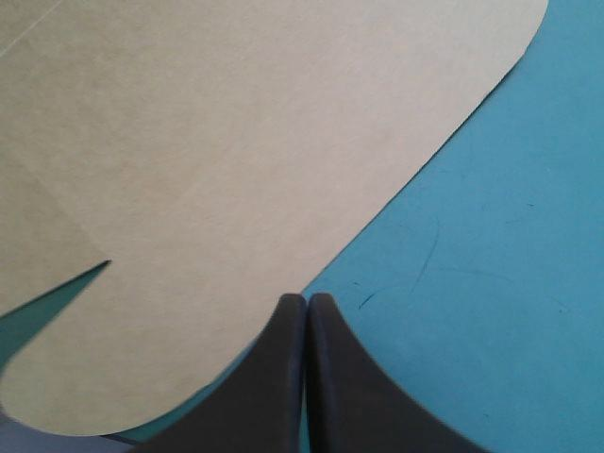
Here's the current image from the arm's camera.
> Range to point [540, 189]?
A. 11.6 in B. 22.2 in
A
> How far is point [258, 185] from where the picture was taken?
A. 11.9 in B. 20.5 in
A
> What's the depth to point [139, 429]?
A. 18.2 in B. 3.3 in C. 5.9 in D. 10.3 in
D
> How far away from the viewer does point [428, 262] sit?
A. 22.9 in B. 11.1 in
B
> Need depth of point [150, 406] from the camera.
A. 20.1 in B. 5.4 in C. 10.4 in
C
